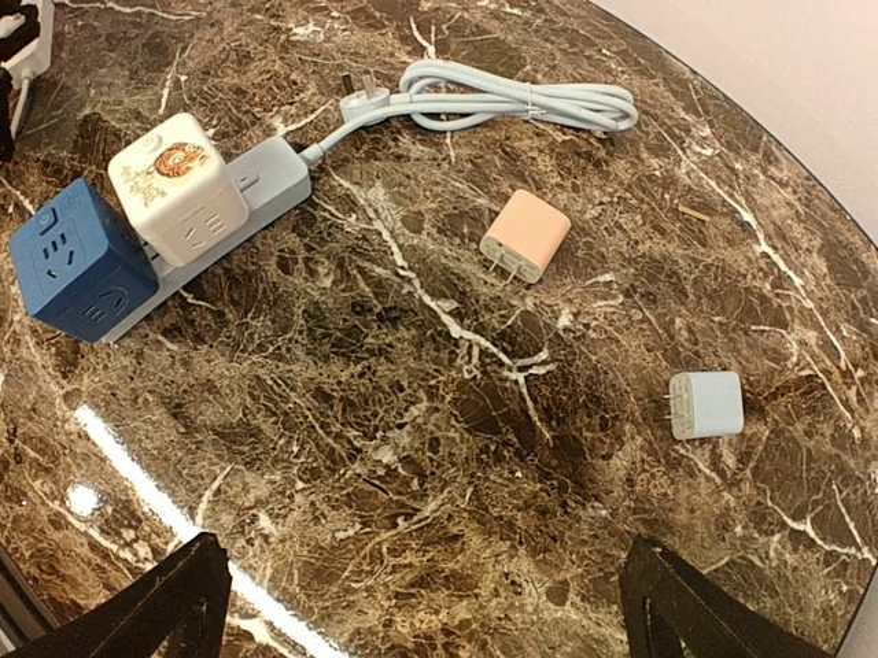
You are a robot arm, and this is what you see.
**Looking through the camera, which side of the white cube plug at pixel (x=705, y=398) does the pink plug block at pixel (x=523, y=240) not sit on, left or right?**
right

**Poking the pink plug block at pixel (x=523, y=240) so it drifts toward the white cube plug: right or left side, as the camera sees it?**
left

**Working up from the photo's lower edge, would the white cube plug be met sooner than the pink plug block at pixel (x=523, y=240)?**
yes

